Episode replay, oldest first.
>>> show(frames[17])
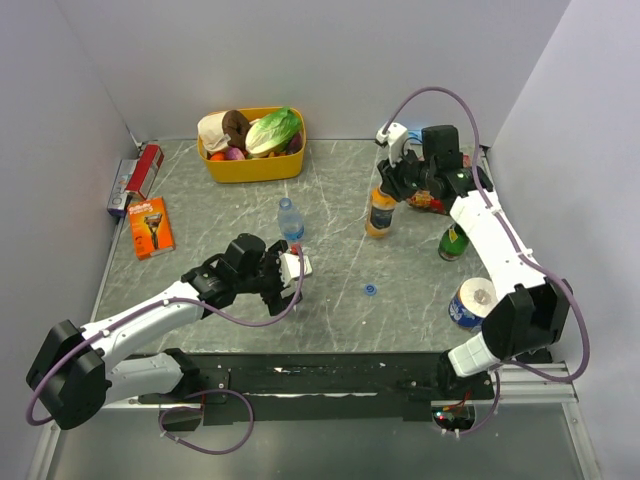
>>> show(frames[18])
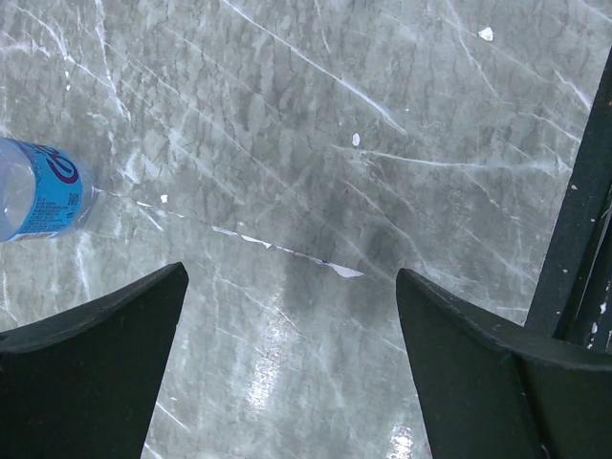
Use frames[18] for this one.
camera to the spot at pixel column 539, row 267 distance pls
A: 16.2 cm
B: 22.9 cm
B
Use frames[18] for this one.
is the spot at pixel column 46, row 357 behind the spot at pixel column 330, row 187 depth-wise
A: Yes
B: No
B
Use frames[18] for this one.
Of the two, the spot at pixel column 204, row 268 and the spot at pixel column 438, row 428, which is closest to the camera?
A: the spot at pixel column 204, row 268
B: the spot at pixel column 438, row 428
B
